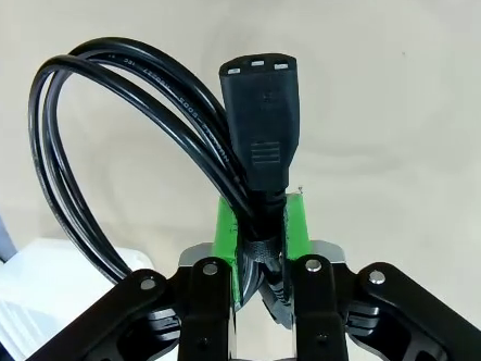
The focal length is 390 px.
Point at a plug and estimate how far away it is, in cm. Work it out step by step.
Location: (257, 83)
Opposite edges: (228, 126), (299, 121)
Span in the image = √((299 − 228)² + (126 − 121)²) = 71 px
Actual span ≈ 2.2 cm
Distance from the camera = focal length × actual span / span in the image = 390 × 2.2 / 71 = 12.1 cm
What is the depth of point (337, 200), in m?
0.328
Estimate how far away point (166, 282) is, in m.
0.104
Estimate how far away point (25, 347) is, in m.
0.393
